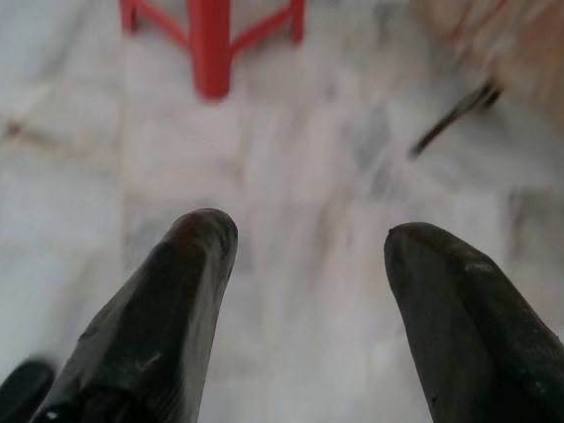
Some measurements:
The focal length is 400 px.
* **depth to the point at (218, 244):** 8.8 centimetres
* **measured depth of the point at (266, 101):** 91.4 centimetres
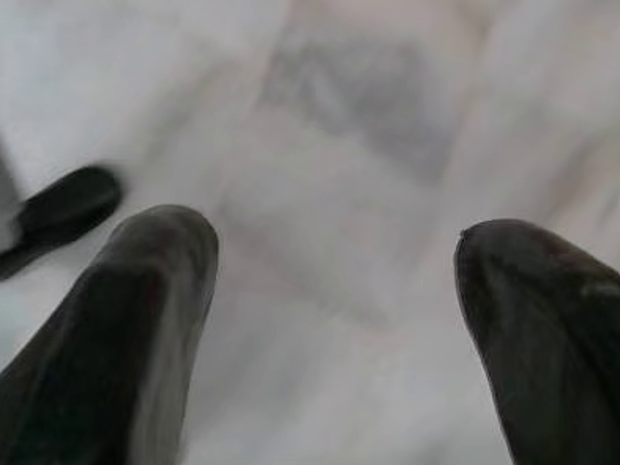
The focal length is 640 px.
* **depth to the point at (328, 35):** 74.6 centimetres
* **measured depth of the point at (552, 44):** 78.0 centimetres
